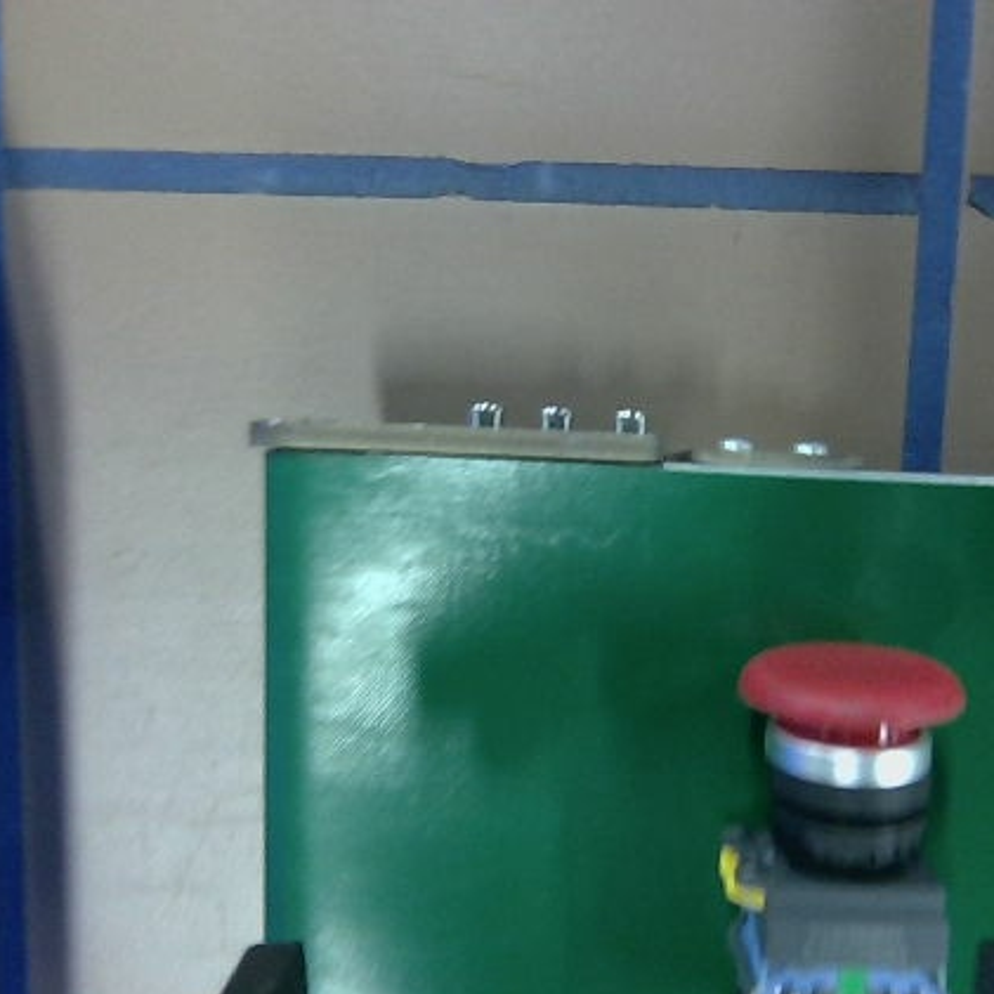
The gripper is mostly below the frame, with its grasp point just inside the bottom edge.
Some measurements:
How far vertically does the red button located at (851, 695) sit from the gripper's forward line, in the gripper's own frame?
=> 1.1 inches up
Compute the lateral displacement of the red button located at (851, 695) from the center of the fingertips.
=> 1.6 inches right
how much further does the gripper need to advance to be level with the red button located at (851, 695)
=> 1.9 inches
